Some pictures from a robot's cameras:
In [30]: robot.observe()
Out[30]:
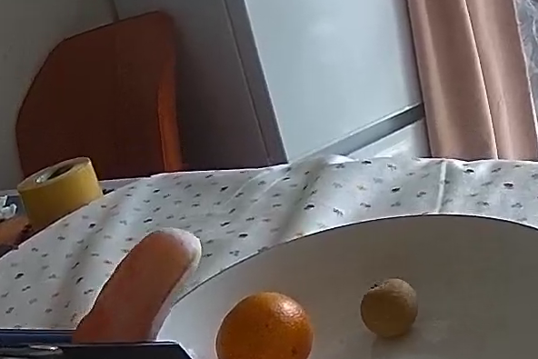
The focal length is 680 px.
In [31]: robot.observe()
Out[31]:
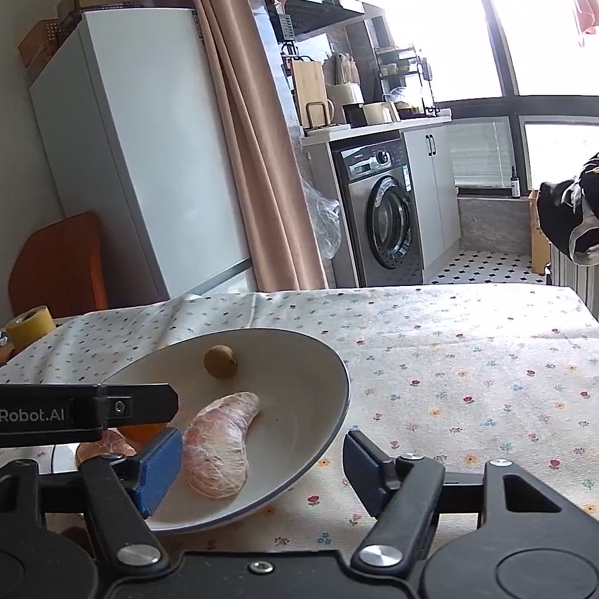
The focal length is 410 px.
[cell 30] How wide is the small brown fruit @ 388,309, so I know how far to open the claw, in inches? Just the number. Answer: 1.0
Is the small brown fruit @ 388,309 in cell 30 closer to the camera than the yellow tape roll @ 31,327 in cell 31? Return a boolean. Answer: true
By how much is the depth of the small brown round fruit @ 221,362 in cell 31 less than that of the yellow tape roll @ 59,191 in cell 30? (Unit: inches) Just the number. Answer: 10.6
